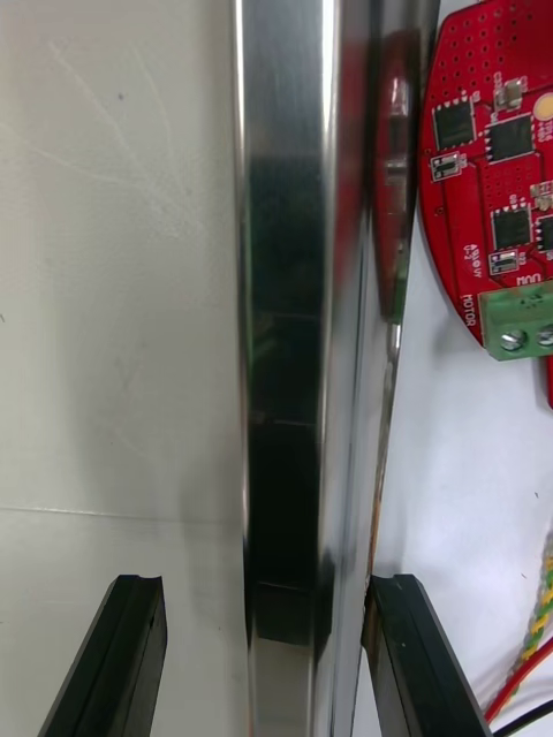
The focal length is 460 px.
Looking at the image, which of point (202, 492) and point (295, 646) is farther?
point (202, 492)

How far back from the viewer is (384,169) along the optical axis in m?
0.067

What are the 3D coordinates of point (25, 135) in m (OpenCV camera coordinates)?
(-0.044, -0.042, 0.082)

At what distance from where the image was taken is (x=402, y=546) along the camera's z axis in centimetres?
10.2

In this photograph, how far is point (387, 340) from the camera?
8.6cm

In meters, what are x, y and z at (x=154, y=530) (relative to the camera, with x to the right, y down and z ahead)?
(-0.027, 0.040, 0.111)

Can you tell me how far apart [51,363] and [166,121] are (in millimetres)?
55

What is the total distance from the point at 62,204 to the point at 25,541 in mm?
86

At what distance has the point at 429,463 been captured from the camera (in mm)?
94

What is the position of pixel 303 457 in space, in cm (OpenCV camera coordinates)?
(0.5, 1.2, 6.0)

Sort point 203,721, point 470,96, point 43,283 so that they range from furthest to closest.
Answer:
1. point 203,721
2. point 43,283
3. point 470,96

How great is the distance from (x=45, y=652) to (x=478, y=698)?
12.1 cm

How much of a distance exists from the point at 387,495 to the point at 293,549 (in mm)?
40

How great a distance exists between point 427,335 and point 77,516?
0.092 metres

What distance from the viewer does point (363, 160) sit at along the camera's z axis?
0.184ft

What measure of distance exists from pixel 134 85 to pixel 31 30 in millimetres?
19

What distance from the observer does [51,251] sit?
89mm

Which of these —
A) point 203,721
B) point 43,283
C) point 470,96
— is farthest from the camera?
point 203,721

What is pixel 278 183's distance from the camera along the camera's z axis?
1.93 inches

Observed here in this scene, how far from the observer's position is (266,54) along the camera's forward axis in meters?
0.045

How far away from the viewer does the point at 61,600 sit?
124 mm

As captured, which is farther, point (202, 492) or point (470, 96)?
point (202, 492)

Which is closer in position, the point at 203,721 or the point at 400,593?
the point at 400,593
